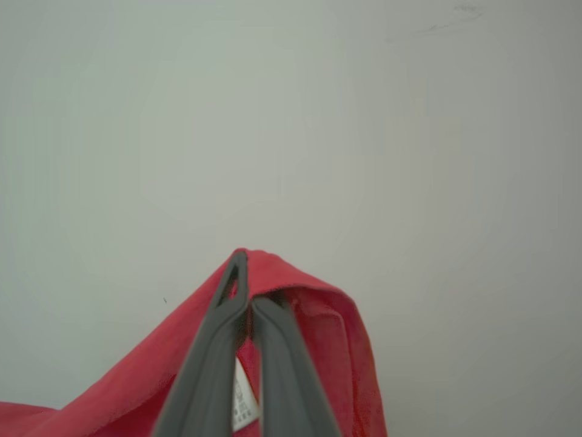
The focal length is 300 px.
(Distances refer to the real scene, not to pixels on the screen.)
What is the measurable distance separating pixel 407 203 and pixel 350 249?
8.2cm

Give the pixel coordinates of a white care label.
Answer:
(244, 413)

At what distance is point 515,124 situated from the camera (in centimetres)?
30.8

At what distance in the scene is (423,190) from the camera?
0.340m

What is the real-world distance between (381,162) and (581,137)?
171 mm

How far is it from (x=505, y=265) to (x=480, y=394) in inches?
6.06

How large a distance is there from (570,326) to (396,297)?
0.537ft

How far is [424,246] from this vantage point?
0.346 metres

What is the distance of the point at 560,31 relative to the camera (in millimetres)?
287

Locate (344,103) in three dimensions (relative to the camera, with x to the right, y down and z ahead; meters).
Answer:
(0.058, -0.129, 0.357)

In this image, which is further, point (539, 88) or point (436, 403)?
point (436, 403)

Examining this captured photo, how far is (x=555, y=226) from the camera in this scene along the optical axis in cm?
30.7

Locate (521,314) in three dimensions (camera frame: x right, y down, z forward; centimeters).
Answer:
(23.7, 9.9, 32.4)

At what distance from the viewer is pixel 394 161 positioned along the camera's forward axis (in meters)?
0.345

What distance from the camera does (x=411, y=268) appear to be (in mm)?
353

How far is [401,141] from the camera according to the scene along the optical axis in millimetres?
340
